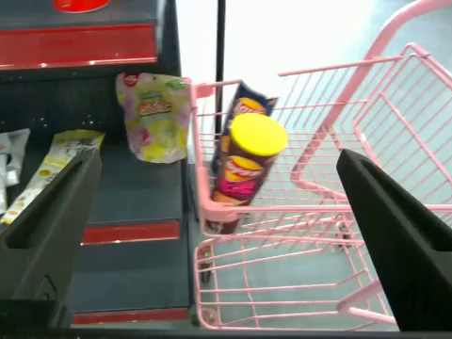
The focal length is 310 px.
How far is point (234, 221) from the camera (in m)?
0.444
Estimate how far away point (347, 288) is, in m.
1.087
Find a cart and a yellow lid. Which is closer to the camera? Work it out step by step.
Cart: pixel (285, 276), depth: about 110.8 cm
Yellow lid: pixel (258, 135), depth: about 36.8 cm
Comparison: 36.8 < 110.8
Answer: yellow lid
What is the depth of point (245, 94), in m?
0.459
